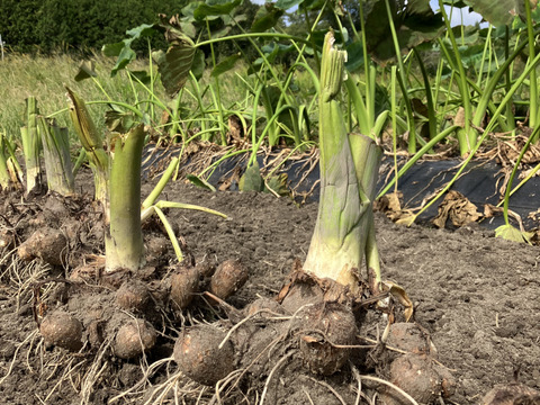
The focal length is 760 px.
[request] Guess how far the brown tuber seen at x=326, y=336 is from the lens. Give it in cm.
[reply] 67.5 centimetres
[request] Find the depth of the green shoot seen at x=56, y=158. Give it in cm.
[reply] 115.0 centimetres
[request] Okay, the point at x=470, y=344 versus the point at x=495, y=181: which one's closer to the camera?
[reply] the point at x=470, y=344
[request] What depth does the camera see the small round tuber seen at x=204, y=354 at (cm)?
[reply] 69.7 centimetres
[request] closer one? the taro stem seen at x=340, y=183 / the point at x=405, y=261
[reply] the taro stem seen at x=340, y=183
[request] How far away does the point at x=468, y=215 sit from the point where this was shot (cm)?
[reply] 122.7 centimetres
